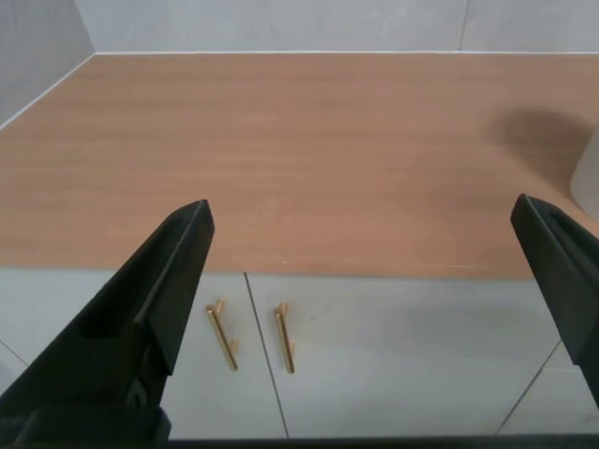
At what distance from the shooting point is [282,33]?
77.4 cm

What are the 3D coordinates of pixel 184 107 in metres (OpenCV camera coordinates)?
(-0.175, -0.178, 0.639)

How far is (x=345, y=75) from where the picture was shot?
0.703 metres

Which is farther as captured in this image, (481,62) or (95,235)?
(481,62)

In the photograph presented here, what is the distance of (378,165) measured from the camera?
0.496 metres

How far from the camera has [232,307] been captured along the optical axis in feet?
1.500

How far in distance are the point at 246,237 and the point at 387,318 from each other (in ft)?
0.595

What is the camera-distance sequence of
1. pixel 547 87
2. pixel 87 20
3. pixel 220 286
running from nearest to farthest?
pixel 220 286 < pixel 547 87 < pixel 87 20

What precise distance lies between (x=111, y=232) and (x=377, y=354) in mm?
352

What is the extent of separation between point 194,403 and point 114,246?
415mm

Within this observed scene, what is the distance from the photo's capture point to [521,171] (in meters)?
0.471

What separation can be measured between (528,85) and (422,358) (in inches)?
18.96

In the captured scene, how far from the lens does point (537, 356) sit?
0.505m

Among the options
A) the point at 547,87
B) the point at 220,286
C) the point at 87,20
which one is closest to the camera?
the point at 220,286

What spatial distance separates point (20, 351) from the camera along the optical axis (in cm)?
58.6

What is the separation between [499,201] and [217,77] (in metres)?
0.513

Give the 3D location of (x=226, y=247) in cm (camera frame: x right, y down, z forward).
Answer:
(-7.1, 2.3, 40.9)

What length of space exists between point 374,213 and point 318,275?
0.093 metres

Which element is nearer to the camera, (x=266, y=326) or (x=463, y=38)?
(x=266, y=326)

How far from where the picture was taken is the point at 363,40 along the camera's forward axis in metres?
0.768

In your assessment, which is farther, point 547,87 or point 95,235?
point 547,87

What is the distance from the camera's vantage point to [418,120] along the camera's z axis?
1.889 feet

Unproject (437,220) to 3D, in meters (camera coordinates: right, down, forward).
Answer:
(0.145, -0.005, 0.418)
